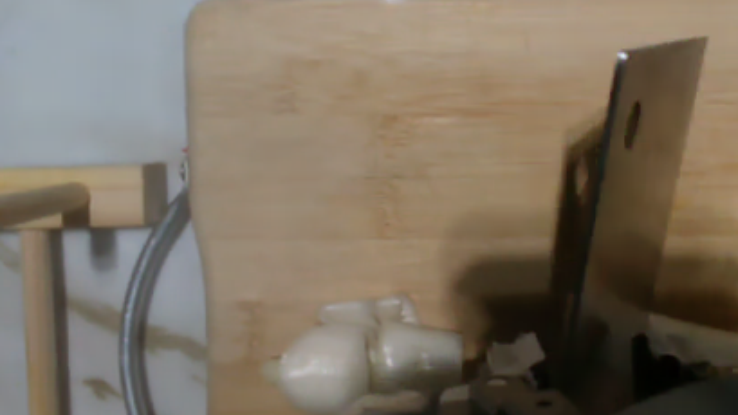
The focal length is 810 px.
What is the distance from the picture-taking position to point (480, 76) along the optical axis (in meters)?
0.26

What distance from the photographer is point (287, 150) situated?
0.27m

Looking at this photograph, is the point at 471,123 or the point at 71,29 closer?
the point at 471,123

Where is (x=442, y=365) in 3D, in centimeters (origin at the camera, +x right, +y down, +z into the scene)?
(2.3, 5.0, 25.9)

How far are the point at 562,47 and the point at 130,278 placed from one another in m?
0.16

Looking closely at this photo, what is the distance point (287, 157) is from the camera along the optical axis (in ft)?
0.87

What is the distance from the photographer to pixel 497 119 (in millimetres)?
260

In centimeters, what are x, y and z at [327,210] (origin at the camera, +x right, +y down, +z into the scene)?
(-1.3, 0.1, 26.7)

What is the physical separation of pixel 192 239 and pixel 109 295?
3.4 cm

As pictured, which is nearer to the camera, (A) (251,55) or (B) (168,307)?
(A) (251,55)

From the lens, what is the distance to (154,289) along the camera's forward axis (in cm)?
29.2

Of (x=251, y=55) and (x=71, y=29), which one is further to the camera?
(x=71, y=29)

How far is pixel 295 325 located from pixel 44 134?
0.11m

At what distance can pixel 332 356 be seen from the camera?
0.25m

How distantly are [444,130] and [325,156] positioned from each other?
0.129ft

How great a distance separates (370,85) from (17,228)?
125mm

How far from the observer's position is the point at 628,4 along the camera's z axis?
0.831ft

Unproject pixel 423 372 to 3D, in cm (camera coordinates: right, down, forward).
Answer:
(1.7, 5.2, 25.8)

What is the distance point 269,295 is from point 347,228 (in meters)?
0.03

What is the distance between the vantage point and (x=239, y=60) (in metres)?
0.26

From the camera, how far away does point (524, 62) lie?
25.7 centimetres
